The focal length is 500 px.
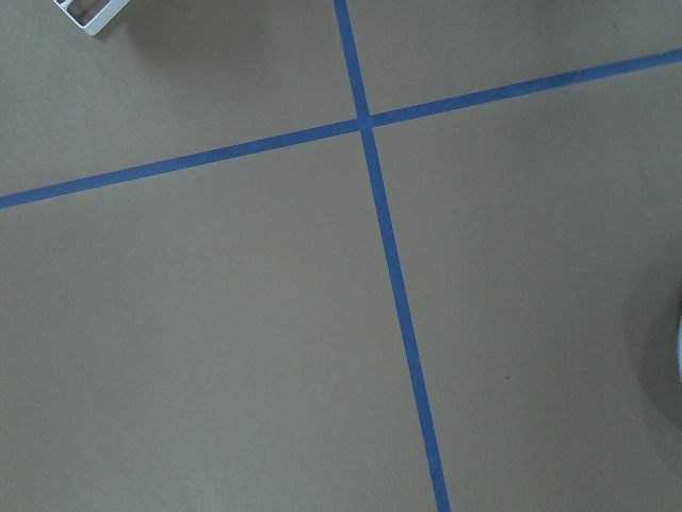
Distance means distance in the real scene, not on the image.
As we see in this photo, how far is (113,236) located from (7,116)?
137mm

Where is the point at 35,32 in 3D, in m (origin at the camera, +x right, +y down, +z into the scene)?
(-0.256, -0.189, 0.412)

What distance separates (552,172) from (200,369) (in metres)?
0.317

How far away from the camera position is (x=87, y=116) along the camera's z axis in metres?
0.407

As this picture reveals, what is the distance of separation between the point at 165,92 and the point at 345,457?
12.85 inches

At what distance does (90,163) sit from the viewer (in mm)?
406

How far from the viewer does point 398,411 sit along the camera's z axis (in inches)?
15.25

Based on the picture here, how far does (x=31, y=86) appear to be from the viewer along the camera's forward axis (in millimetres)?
411

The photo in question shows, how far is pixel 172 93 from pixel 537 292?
33.2 centimetres

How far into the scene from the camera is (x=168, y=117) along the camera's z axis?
403 millimetres

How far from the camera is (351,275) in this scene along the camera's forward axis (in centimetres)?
39.2

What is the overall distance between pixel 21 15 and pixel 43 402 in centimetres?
32.3

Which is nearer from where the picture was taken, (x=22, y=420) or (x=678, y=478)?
(x=678, y=478)

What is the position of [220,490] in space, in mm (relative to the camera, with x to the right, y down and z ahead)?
(-97, 184, 394)

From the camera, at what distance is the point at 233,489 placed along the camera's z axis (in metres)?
0.394

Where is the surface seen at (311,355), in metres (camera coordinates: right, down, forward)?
(-0.024, 0.077, 0.392)

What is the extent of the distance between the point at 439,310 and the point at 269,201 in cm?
16.1

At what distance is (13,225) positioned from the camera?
1.343ft

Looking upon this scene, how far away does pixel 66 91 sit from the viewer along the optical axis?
409 millimetres
